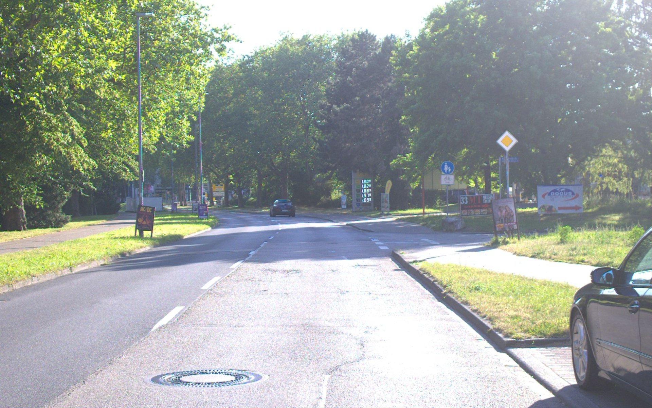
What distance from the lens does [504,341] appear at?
12.1 meters

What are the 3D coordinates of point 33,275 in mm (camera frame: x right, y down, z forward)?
(-5680, 1478, 22768)

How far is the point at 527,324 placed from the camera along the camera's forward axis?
42.0 feet

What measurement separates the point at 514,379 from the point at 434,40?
47874mm

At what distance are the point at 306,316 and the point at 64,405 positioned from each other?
6508 millimetres

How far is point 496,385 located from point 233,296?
27.6ft

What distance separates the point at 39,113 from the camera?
1754 inches

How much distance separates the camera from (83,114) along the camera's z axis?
49.3 m

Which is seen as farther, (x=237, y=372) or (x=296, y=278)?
(x=296, y=278)

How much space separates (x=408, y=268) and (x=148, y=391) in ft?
55.6

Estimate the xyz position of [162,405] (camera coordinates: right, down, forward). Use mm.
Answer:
(-1206, 1526, 8698)

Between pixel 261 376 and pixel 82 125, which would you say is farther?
pixel 82 125

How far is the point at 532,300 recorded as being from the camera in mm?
15734

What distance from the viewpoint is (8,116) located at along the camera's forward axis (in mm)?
43988

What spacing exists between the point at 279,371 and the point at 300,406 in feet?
5.80

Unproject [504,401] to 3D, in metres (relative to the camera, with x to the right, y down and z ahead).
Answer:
(1.37, 1.51, 8.79)

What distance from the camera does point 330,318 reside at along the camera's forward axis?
48.6ft

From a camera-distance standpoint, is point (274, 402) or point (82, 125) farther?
point (82, 125)

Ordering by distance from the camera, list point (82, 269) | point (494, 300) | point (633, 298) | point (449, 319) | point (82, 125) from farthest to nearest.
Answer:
point (82, 125), point (82, 269), point (494, 300), point (449, 319), point (633, 298)

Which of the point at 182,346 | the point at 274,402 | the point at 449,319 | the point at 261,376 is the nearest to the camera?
the point at 274,402

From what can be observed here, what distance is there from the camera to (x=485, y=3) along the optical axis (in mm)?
56589

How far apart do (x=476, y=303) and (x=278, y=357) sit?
16.7 ft

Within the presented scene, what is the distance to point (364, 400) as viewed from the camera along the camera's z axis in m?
8.94
